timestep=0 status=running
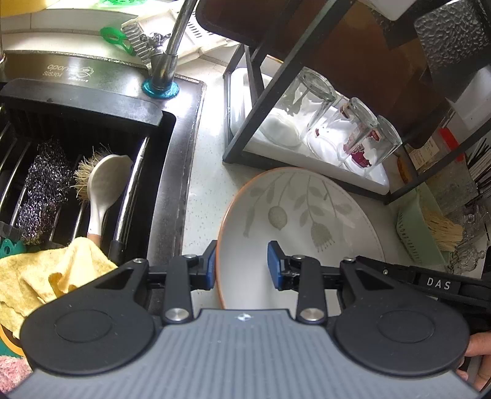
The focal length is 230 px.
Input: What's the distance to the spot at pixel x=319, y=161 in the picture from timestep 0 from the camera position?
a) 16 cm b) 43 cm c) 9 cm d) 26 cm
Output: d)
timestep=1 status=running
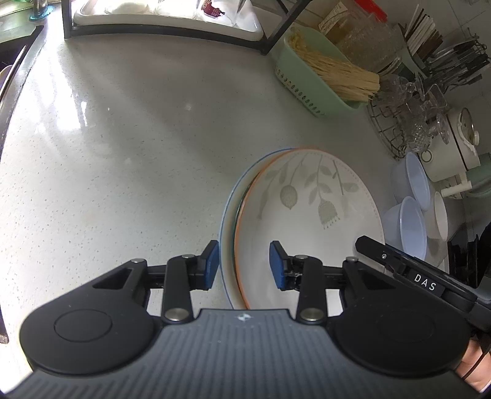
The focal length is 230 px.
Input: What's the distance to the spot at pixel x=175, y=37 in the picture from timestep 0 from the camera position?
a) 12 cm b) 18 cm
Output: b)
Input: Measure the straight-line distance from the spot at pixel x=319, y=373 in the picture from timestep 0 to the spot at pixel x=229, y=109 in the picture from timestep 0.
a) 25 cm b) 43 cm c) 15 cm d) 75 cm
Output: a)
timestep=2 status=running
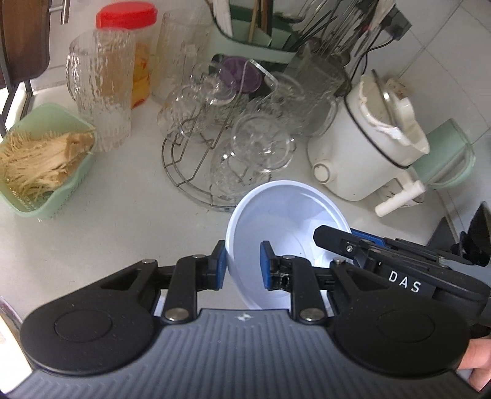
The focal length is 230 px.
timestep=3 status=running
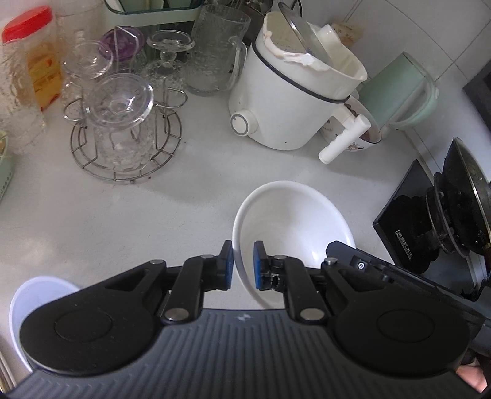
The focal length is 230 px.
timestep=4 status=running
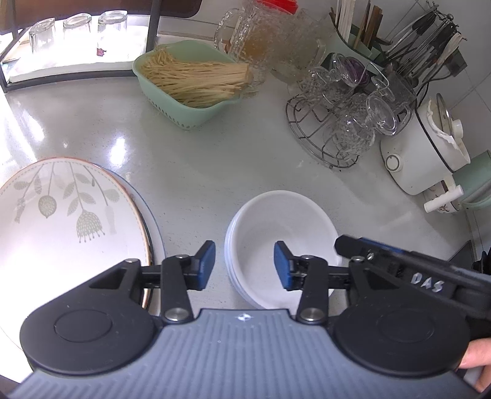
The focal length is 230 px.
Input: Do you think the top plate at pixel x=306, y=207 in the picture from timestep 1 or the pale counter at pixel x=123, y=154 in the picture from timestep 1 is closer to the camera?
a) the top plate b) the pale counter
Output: b)
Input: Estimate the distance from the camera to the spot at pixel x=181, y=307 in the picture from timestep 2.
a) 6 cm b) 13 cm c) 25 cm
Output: a)
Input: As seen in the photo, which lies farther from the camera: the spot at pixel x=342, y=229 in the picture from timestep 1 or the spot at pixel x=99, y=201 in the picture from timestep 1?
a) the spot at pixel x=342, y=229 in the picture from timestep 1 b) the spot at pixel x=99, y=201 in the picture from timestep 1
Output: a)
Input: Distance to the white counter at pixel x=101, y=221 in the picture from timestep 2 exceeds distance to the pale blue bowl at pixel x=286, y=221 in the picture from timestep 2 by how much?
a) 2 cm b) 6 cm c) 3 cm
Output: c)
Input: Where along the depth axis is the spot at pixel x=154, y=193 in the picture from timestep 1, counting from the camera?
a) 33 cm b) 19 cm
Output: b)
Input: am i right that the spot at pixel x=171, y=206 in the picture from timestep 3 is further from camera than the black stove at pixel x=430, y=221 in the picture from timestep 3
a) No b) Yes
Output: a)
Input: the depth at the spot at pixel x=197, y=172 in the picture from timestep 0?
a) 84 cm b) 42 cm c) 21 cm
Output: c)
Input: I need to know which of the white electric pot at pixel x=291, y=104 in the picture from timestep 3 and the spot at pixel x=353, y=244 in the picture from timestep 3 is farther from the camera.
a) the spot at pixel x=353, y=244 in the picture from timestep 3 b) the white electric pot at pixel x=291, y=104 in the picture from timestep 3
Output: b)
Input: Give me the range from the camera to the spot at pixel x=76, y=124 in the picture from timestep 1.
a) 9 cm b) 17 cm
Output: b)
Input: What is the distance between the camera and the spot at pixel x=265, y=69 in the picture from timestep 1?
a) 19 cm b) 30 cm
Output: b)
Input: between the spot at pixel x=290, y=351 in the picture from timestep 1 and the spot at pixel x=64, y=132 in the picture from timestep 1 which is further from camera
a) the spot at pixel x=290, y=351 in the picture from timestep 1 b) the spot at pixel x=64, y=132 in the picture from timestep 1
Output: b)
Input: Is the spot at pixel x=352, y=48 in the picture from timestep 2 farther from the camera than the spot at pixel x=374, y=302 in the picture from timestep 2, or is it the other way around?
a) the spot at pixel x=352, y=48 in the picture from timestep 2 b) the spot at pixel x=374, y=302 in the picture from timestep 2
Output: a)
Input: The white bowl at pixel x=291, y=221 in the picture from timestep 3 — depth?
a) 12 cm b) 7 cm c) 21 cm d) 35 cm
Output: c)
